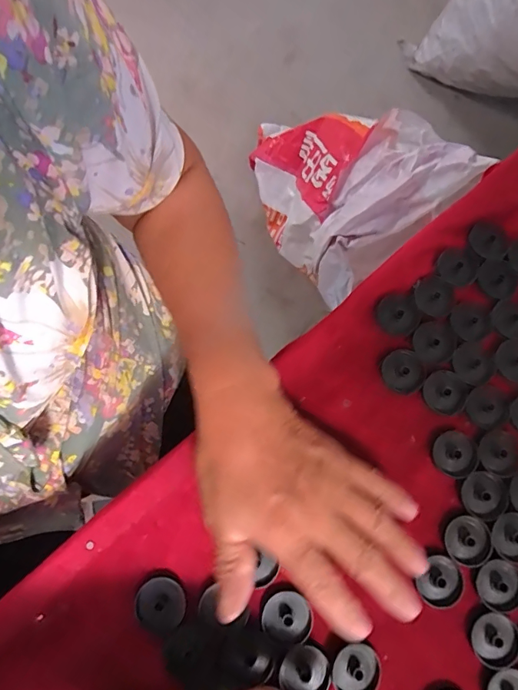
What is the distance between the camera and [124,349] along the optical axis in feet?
1.349

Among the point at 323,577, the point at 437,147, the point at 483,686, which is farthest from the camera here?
the point at 437,147

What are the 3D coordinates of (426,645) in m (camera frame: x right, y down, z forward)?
(0.114, 0.205, 0.295)

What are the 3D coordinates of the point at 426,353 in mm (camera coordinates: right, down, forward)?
(130, 7, 335)

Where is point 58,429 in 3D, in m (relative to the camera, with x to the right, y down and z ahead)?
(-0.163, 0.068, 0.350)

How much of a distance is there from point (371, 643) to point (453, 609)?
6.1 cm

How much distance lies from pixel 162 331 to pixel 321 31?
4.625 ft

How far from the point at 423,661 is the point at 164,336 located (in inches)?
14.14

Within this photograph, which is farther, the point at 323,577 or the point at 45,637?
the point at 45,637

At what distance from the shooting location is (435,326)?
33.8 cm

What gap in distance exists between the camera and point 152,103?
275 mm

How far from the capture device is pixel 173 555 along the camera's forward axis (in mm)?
303

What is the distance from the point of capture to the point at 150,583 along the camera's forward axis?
295mm

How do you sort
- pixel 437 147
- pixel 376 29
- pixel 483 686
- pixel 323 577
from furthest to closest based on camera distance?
1. pixel 376 29
2. pixel 437 147
3. pixel 483 686
4. pixel 323 577

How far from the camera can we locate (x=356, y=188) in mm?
680

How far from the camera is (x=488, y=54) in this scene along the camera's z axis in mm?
1035

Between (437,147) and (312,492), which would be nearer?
(312,492)

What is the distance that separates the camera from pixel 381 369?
0.336 meters

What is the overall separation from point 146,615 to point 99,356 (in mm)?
203

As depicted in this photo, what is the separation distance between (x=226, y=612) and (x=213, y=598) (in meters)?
0.055

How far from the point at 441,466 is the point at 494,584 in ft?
0.276

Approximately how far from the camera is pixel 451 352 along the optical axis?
13.24 inches

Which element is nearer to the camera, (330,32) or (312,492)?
(312,492)
